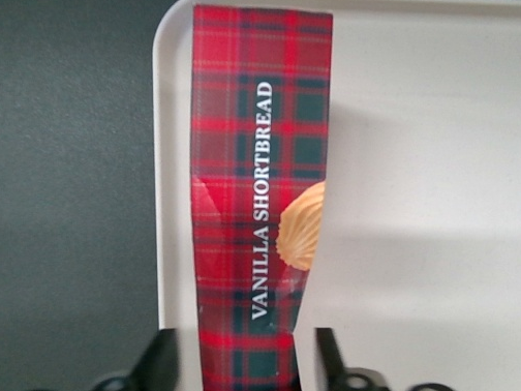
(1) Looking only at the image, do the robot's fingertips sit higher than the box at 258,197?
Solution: No.
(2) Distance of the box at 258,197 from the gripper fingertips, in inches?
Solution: Estimated at 3.0 inches.
